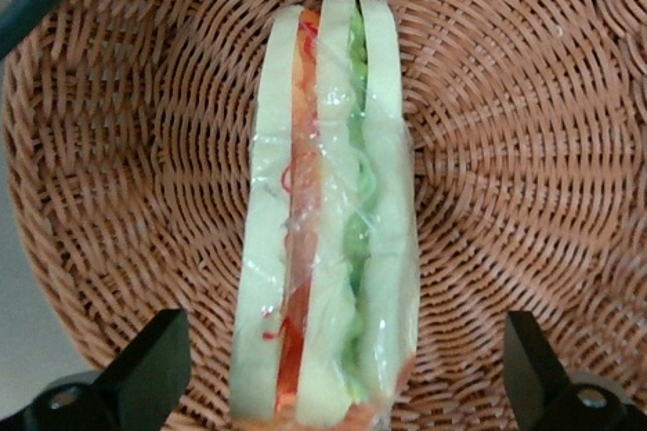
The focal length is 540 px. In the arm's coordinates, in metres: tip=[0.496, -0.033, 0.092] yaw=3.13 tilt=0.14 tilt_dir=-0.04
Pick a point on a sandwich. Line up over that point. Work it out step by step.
Sandwich: pixel (325, 224)
Spot straight below the gripper: (351, 318)
Gap right in the image ≈ -0.004 m
Gap up in the image ≈ 0.032 m
Image right, in the arm's axes = (cos(yaw), sin(yaw)) = (cos(3.13), sin(3.13)) = (-1.000, 0.012)
Image up, in the arm's axes = (-sin(yaw), cos(yaw)) = (-0.012, -1.000)
Move = gap right × image right + gap up × image up = -0.004 × (-1.000, 0.012) + 0.032 × (-0.012, -1.000) = (0.004, -0.032) m
Goal = tip + move = (0.496, -0.033) + (0.004, -0.032) = (0.500, -0.065) m
Distance to move = √(0.004² + (-0.032)²) = 0.032 m
Lined up already (within 0.02 m)? 0.032 ≥ 0.02, so no
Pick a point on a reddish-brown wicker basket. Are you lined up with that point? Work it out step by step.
Reddish-brown wicker basket: pixel (608, 84)
Spot straight below the gripper: (351, 318)
Gap right in the image ≈ 0.093 m
Gap up in the image ≈ 0.066 m
Image right, in the arm's axes = (cos(yaw), sin(yaw)) = (cos(3.13), sin(3.13)) = (-1.000, 0.012)
Image up, in the arm's axes = (-sin(yaw), cos(yaw)) = (-0.012, -1.000)
Move = gap right × image right + gap up × image up = 0.093 × (-1.000, 0.012) + 0.066 × (-0.012, -1.000) = (-0.094, -0.065) m
Goal = tip + move = (0.496, -0.033) + (-0.094, -0.065) = (0.402, -0.098) m
Distance to move = √((-0.094)² + (-0.065)²) = 0.114 m
Lined up (within 0.02 m)? 0.114 ≥ 0.02, so no
